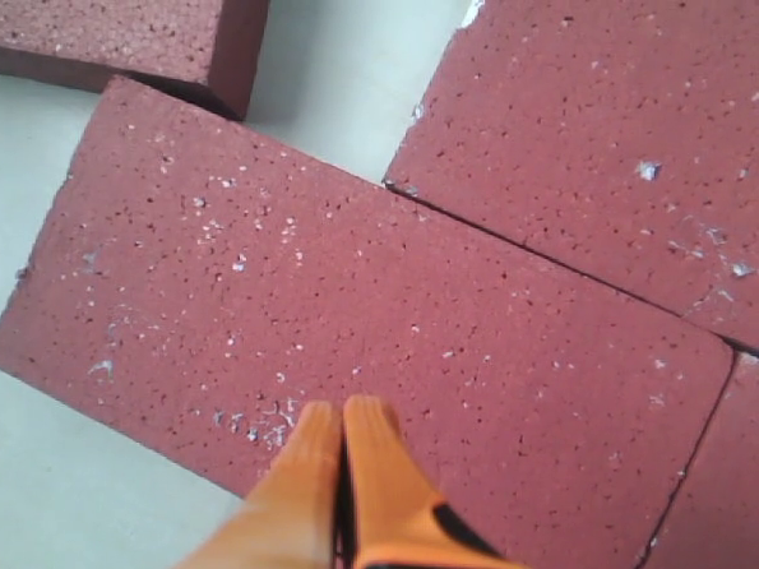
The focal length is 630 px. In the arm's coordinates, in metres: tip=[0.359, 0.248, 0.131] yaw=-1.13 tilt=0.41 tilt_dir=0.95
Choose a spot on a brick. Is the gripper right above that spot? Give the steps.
Brick: pixel (216, 281)
Where the gripper would land: (400, 372)
Error right in the picture ≈ -0.067 m
Error up in the picture ≈ 0.029 m
Picture right, in the arm's axes = (cos(yaw), sin(yaw)) = (cos(-1.13), sin(-1.13)) = (0.427, -0.904)
Picture up, in the arm's axes = (-sin(yaw), cos(yaw)) = (0.904, 0.427)
Move = error right · picture right + error up · picture up = -0.067 · (0.427, -0.904) + 0.029 · (0.904, 0.427) = (-0.002, 0.073) m
Target = tip + move = (0.359, 0.248) + (-0.002, 0.073) = (0.357, 0.321) m
Distance to move = √((-0.002)² + 0.073²) = 0.073 m
Lined up (within 0.02 m)? 0.073 ≥ 0.02, so no
